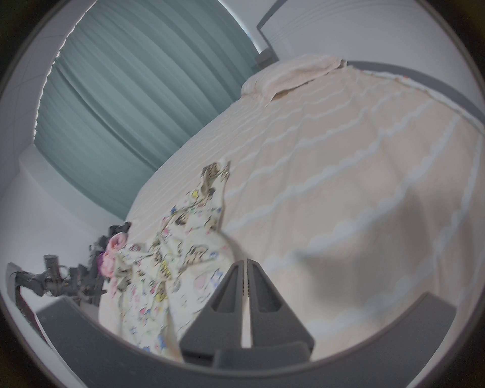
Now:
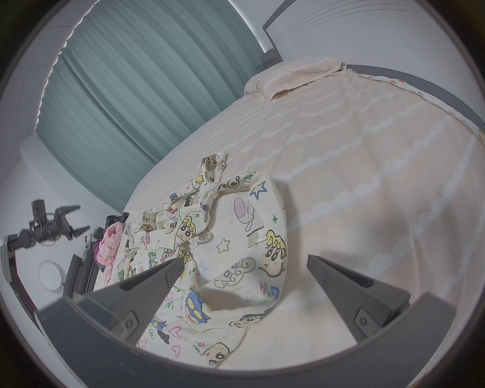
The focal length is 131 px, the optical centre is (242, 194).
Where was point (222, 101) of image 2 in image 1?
[219, 103]
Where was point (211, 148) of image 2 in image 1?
[211, 154]
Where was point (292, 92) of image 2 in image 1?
[293, 91]
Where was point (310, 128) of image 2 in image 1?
[320, 131]
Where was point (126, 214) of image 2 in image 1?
[129, 223]
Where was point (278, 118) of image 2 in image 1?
[281, 120]
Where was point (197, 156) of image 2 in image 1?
[197, 163]
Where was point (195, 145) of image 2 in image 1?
[194, 151]
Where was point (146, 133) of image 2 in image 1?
[144, 140]
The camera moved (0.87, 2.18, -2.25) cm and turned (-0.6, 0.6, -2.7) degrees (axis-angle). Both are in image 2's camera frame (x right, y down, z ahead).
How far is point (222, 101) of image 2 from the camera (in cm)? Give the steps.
Match in image 1: (219, 103)
Lens distortion: too large to triangulate
Depth by eye ~ 119.2 cm
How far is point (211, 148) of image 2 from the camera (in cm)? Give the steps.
Match in image 1: (211, 154)
Lens distortion: small
Corrected for the turn = (211, 154) rotated by (0.6, -0.6, 2.7) degrees = (211, 151)
Disparity in y = 151 - 148 = 3 px, too small to triangulate
Depth by eye ~ 46.8 cm
